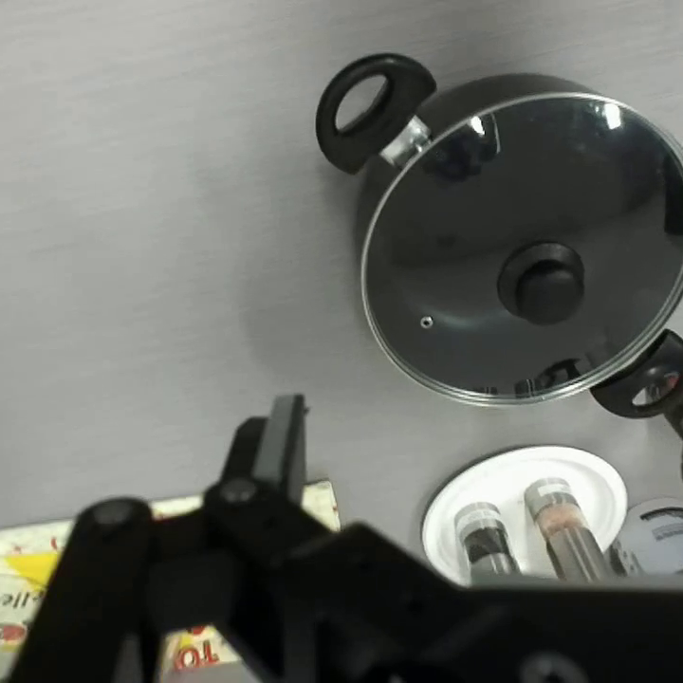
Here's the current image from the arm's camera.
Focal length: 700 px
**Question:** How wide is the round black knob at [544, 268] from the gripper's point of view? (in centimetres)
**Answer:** About 5.6 cm across.

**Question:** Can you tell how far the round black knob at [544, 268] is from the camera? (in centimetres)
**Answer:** Its depth is about 46.5 cm.

